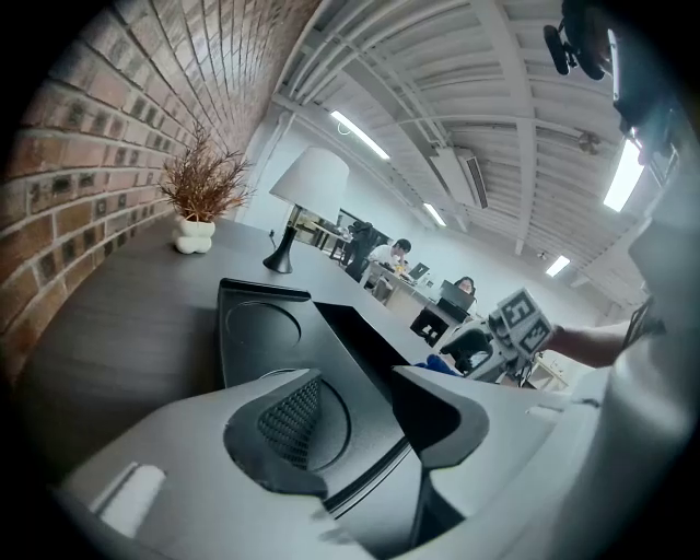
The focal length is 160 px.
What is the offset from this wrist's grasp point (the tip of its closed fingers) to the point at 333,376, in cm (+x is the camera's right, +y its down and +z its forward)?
(-2.8, 4.1, 4.0)

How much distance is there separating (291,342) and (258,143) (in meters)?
3.705

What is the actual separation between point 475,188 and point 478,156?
56.4 centimetres

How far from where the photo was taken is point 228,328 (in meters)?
0.135

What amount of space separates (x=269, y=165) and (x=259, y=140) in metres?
0.514

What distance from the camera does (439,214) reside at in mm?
3793

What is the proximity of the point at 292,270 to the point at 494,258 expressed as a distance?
15.468 feet

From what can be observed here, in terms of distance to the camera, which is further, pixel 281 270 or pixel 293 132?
pixel 293 132

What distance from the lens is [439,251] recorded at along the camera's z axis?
4269 mm

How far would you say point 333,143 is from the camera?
2606 millimetres

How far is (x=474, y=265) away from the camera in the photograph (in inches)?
145.40

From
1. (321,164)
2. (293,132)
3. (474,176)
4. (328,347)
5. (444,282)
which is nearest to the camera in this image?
(328,347)

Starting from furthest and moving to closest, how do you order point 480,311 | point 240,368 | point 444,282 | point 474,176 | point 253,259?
point 480,311
point 474,176
point 444,282
point 253,259
point 240,368

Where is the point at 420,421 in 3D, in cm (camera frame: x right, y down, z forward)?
(3.2, 6.7, 6.1)

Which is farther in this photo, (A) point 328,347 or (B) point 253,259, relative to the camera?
(B) point 253,259

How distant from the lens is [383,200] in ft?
12.790

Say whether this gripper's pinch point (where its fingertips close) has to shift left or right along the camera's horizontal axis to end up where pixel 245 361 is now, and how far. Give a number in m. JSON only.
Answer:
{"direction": "left", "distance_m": 0.099}

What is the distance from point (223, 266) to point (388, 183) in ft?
12.902

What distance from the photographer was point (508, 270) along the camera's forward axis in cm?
313.3

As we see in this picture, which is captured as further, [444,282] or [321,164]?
[444,282]

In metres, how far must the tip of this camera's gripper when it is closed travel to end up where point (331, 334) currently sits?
0.110

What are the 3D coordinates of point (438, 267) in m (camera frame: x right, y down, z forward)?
(2.313, -0.386, 4.234)

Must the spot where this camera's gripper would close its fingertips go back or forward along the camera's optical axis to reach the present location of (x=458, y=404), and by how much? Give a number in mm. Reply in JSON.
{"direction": "back", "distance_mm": 63}

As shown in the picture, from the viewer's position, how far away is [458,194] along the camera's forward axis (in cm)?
265.1

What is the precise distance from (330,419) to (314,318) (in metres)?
0.135

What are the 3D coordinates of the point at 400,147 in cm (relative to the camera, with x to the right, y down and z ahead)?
(82.7, -235.4, 236.6)

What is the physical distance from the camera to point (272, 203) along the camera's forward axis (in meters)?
2.971
